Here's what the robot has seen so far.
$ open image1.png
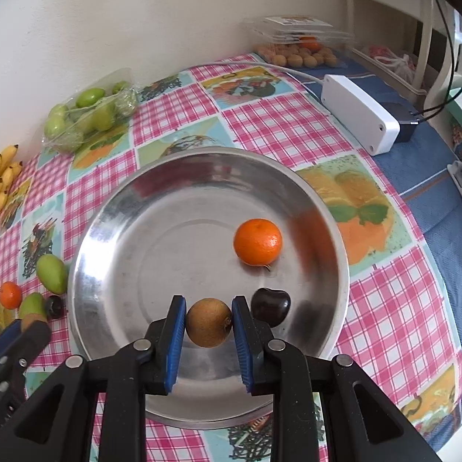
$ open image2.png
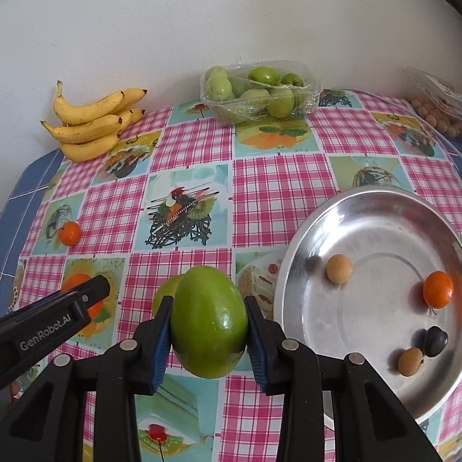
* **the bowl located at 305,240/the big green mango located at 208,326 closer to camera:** The big green mango
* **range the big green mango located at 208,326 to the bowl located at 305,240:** 13 centimeters
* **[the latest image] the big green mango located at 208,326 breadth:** 3 centimeters
